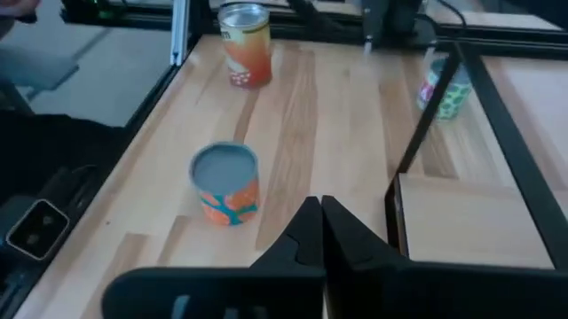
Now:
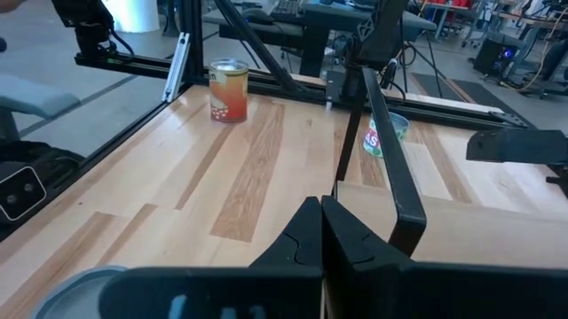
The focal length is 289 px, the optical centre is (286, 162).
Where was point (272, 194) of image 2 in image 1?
[318, 186]
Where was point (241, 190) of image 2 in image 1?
[281, 184]
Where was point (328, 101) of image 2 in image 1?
[367, 41]
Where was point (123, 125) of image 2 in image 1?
[134, 106]
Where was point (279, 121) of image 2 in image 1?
[310, 77]
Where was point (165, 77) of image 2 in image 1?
[169, 30]
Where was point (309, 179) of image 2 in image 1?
[357, 158]
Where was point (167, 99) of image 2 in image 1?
[176, 62]
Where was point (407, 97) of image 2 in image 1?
[467, 20]
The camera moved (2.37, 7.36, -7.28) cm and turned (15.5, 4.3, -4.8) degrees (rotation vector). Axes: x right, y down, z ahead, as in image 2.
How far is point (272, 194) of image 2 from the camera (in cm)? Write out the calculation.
Same point in image 1: (318, 186)
Lens distortion: small
Corrected for the turn = (318, 186) rotated by (-15.5, -4.3, 4.8) degrees = (292, 270)
Disparity in y = 270 - 194 = 76 px
Pixels from centre = 270 - 162 = 108 px
Depth = (focal length × move down - pixels from centre × move ahead) / disparity = (289 × 7.36 - 108 × (-7.28)) / 76 = (2127.04 - (-786.24)) / 76 = 2913.28 / 76 = 38.3 cm
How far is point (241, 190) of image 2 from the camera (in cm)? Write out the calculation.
Same point in image 1: (281, 184)
Lens distortion: small
Corrected for the turn = (281, 184) rotated by (-15.5, -4.3, 4.8) degrees = (253, 265)
Disparity in y = 265 - 190 = 75 px
Pixels from centre = 265 - 162 = 103 px
Depth = (focal length × move down - pixels from centre × move ahead) / disparity = (289 × 7.36 - 103 × (-7.28)) / 75 = (2127.04 - (-749.84)) / 75 = 2876.88 / 75 = 38.4 cm
